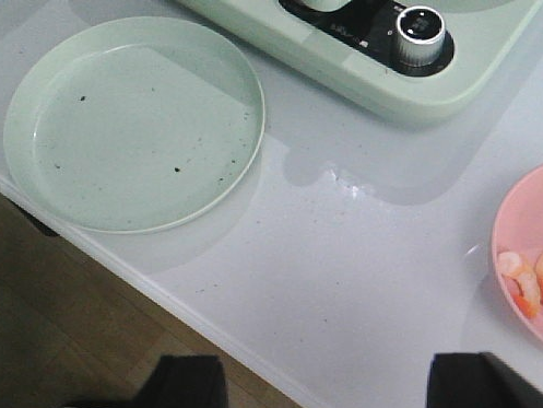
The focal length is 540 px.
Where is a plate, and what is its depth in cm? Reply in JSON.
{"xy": [134, 125], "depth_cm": 40.8}
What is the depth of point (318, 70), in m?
0.38
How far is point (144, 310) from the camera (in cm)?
117.8
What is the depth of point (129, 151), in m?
0.40
